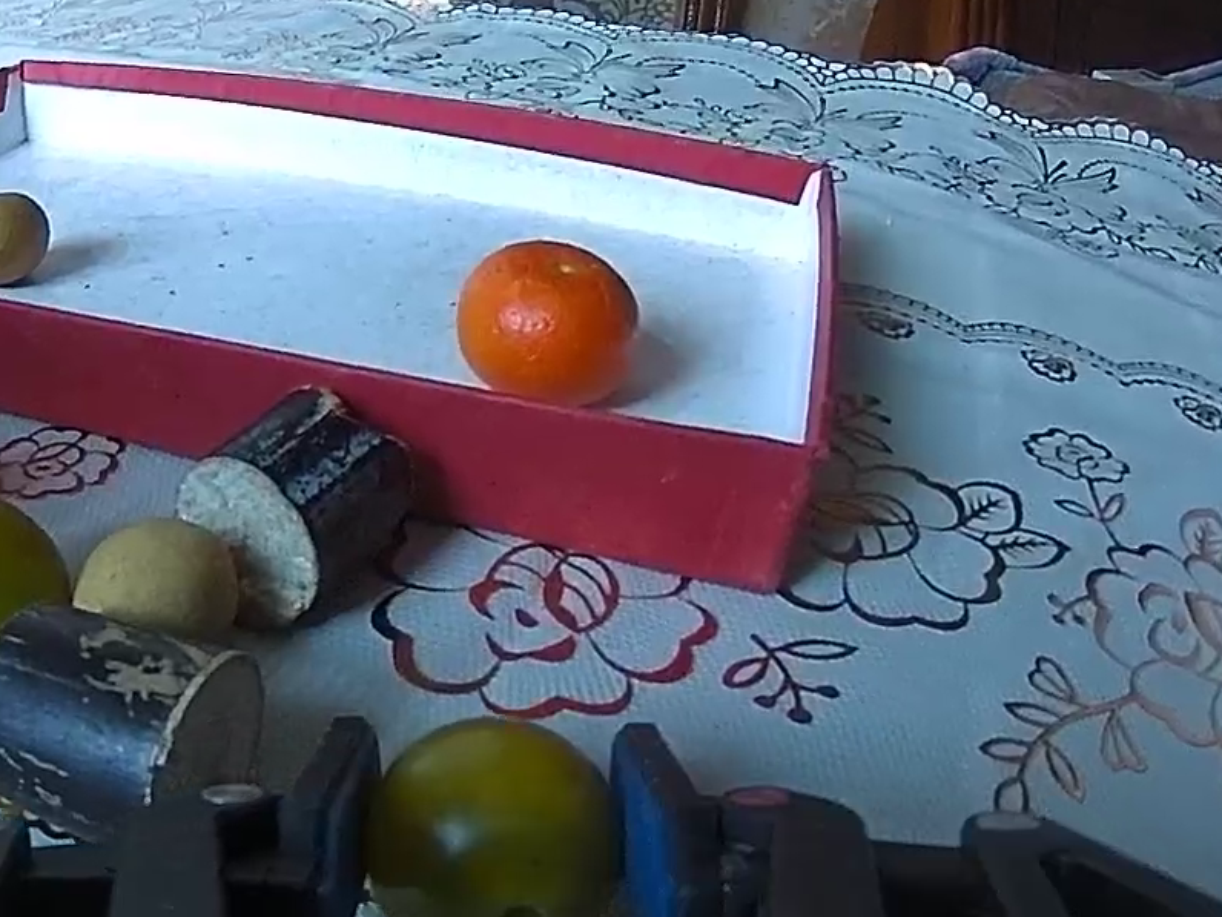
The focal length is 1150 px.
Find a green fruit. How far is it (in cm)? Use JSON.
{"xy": [492, 827], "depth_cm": 12.1}
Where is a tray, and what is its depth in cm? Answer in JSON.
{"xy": [252, 238], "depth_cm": 35.1}
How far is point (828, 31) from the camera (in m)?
1.21
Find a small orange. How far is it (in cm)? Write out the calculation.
Location: (542, 321)
Edges: (460, 300), (633, 340)
Size in the image = sqrt((633 - 460)**2 + (340 - 300)**2) = 178 px
Physical size ~ 4.1 cm
Distance from the camera = focal length * physical size / size in the image = 1150 * 4.1 / 178 = 26.5 cm
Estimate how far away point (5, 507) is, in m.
0.19
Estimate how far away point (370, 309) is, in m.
0.31
